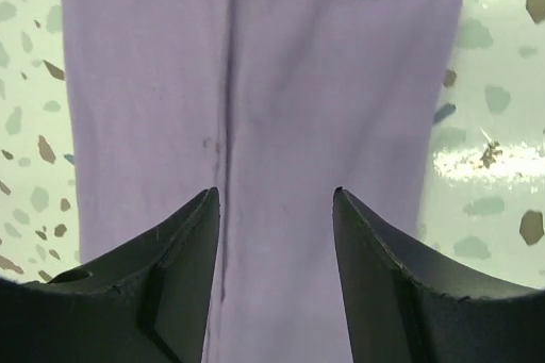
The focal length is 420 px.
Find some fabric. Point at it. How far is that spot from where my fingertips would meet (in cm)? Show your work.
Where the fingertips would meet: pixel (274, 199), depth ≈ 14.9 cm
Fabric: pixel (260, 33), depth ≈ 23.6 cm
Ahead = object depth - fingertip depth = 23.6 - 14.9 = 8.7 cm
Right of the fingertips ≈ -0.9 cm
Down from the fingertips ≈ -8.3 cm
Distance = √(ahead² + right² + down²) = √(8.7² + (-0.9)² + (-8.3)²) = 12.1 cm
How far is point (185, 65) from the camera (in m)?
0.25
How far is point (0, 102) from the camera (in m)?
0.29
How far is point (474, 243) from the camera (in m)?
0.24
